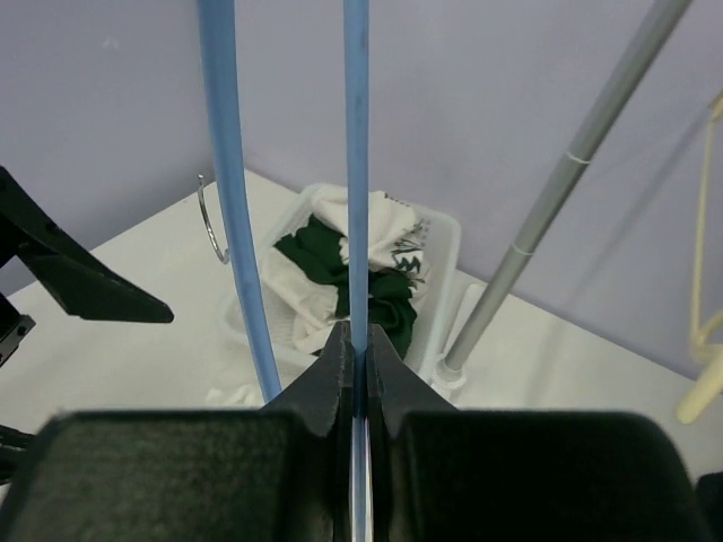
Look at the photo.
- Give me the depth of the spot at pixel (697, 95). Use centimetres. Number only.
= 47.5
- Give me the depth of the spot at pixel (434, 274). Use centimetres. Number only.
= 65.8
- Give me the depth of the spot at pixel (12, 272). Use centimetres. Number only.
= 64.9
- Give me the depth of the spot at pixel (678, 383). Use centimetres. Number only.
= 65.6
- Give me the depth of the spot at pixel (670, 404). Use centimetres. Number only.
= 62.7
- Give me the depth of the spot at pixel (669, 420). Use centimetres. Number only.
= 60.9
